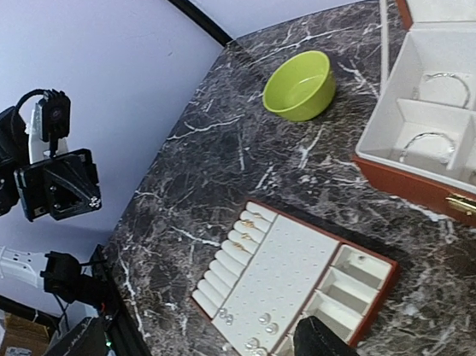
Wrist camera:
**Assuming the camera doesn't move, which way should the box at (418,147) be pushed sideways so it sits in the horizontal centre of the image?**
left

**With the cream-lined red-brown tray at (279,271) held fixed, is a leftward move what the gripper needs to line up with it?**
no

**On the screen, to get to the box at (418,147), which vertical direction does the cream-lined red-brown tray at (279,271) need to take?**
up

